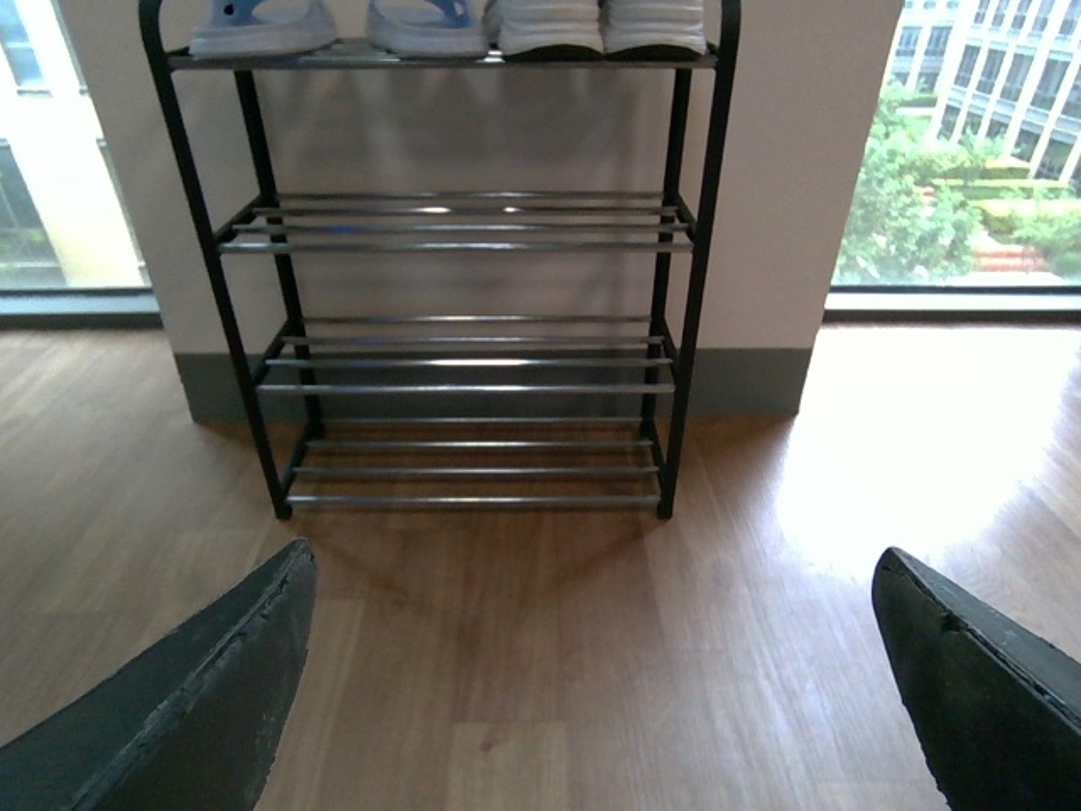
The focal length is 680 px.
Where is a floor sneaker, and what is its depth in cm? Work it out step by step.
Pixel: (531, 29)
Endpoints: (485, 30), (598, 30)
Size in the image = 598 - 485 = 113 px
Actual size ~ 10.0 cm
Depth = focal length * actual size / size in the image = 680 * 10.0 / 113 = 60.2 cm
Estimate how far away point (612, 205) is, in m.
0.92
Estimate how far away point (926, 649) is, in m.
0.09
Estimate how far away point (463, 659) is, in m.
0.72
